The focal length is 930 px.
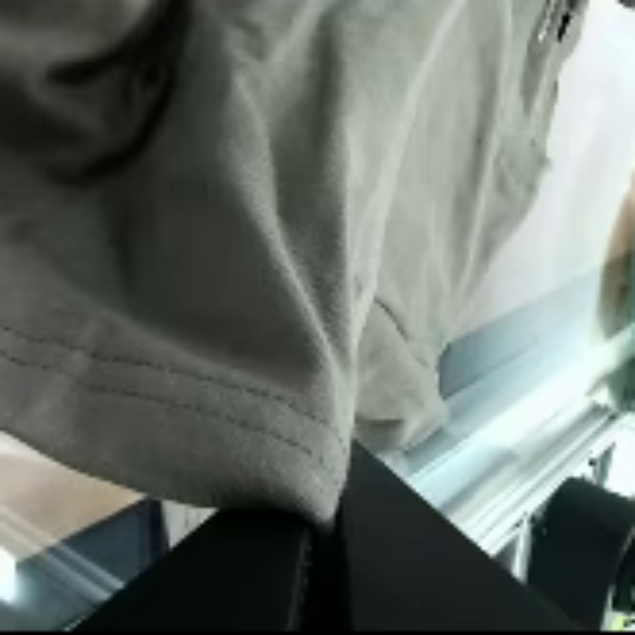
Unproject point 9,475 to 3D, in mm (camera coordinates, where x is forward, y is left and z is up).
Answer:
(315, 105, -54)

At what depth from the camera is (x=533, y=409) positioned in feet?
2.41

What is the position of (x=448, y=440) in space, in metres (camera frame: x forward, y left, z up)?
(0.624, -0.089, -0.084)

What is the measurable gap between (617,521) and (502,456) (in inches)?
4.73

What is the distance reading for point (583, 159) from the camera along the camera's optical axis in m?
0.68

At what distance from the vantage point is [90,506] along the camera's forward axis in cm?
35.2

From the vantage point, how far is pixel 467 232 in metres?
0.48

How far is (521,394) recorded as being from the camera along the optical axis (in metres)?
0.71

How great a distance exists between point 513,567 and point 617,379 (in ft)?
0.86

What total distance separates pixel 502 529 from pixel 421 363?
0.28 metres

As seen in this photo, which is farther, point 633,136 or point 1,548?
point 633,136

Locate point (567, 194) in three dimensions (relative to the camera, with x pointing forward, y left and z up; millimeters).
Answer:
(678, -184, 91)

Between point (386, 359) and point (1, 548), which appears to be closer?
point (1, 548)

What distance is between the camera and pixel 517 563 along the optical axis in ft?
2.48

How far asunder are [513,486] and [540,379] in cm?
9.2

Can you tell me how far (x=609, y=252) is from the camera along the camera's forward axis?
80.0cm

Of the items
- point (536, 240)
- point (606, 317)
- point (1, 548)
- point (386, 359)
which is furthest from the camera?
point (606, 317)

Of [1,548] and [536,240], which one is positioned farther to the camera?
[536,240]

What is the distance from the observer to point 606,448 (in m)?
0.89

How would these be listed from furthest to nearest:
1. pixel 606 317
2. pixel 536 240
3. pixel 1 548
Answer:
pixel 606 317 > pixel 536 240 > pixel 1 548

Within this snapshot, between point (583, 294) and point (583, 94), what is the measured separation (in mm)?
192

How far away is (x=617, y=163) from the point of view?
2.463ft

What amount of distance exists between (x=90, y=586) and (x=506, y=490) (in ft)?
1.47
